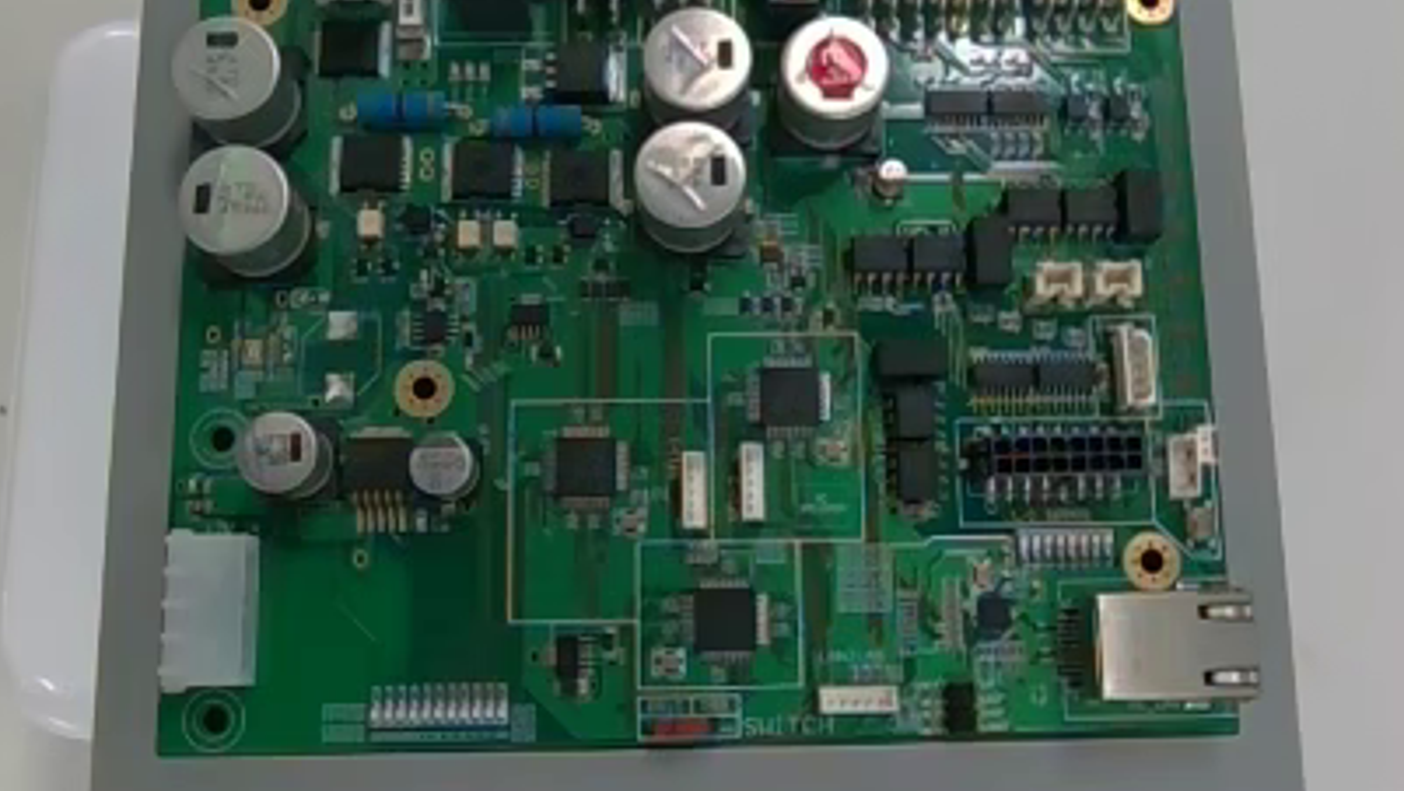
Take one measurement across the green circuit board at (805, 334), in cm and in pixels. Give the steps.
Actual size ≈ 16.7 cm
Edge pixels: (180, 350), (1202, 325)
Apparent size = sqrt((1202 - 180)^2 + (350 - 325)^2) = 1022 px
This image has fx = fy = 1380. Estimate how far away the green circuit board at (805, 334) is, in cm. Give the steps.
Distance = focal length * actual size / apparent size = 1380 * 16.7 / 1022 = 22.5 cm
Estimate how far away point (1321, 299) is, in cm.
38.6
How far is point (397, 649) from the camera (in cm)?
21.3
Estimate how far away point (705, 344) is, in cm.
22.5
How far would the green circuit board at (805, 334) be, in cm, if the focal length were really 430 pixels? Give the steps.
Distance = focal length * actual size / apparent size = 430 * 16.7 / 1022 = 7.0 cm
